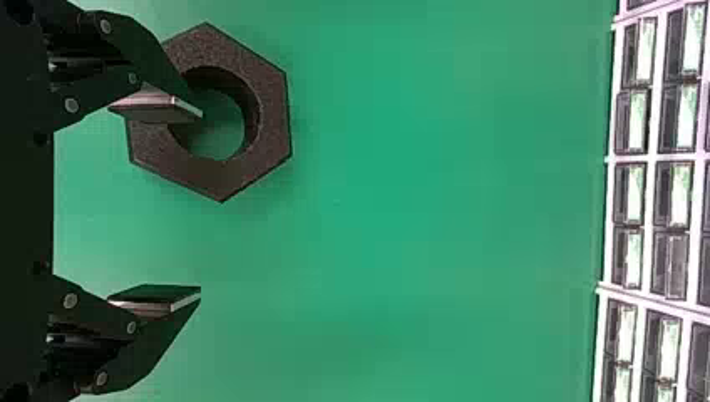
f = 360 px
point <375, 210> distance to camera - 12 inches.
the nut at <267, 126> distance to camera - 8 inches.
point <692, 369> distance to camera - 15 inches.
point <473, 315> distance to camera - 14 inches.
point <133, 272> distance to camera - 9 inches.
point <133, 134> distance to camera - 7 inches.
